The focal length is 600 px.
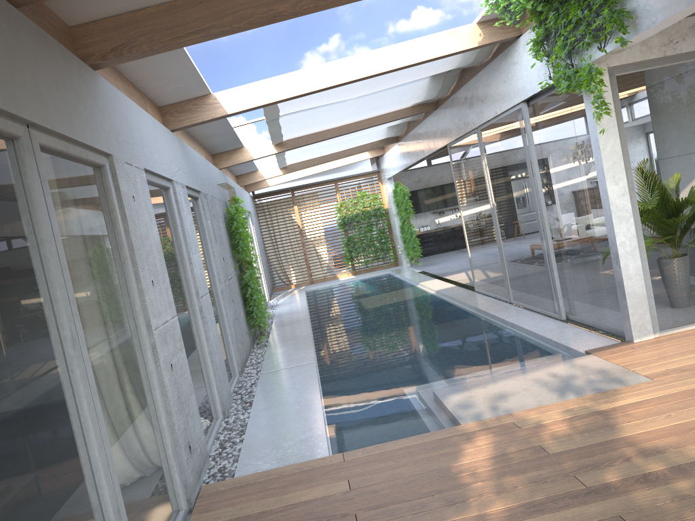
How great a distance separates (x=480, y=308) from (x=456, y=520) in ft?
20.7

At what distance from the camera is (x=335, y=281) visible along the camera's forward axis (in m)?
18.6

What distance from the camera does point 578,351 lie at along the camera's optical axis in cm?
607

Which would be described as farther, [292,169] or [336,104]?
[292,169]

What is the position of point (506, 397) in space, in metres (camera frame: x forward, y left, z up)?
(5.09, -1.35, -1.16)

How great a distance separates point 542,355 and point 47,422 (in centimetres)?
511

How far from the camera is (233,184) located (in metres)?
12.8

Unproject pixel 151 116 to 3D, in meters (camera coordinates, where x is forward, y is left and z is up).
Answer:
(5.60, 1.82, 1.34)

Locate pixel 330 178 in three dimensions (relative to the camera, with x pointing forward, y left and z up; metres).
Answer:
(18.97, 0.55, 2.58)

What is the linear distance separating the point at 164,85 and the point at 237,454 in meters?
3.56

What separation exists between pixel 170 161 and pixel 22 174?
3.40m

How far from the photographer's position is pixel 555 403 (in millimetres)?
4708

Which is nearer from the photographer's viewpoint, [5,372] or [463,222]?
[5,372]

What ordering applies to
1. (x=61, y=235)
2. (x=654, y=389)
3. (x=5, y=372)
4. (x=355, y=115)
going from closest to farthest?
(x=5, y=372) < (x=61, y=235) < (x=654, y=389) < (x=355, y=115)

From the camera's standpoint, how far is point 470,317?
9107mm

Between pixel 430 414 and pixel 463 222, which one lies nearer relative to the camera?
pixel 430 414

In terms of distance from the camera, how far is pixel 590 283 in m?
6.71

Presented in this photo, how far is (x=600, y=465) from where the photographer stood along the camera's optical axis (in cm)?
358

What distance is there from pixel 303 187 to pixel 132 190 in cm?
1475

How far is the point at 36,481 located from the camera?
230 centimetres

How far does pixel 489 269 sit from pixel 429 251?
10.5m

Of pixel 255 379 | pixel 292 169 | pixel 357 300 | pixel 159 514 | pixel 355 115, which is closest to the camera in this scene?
pixel 159 514

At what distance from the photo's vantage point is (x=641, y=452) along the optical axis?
364cm
